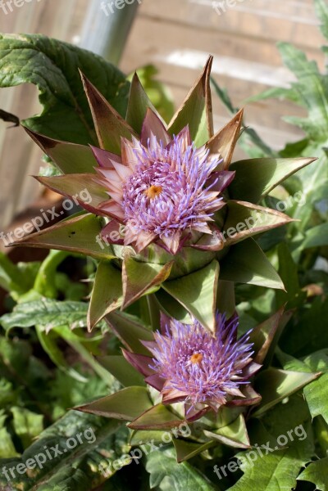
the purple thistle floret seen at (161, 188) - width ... 8.0cm
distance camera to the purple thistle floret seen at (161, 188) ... 51.6cm
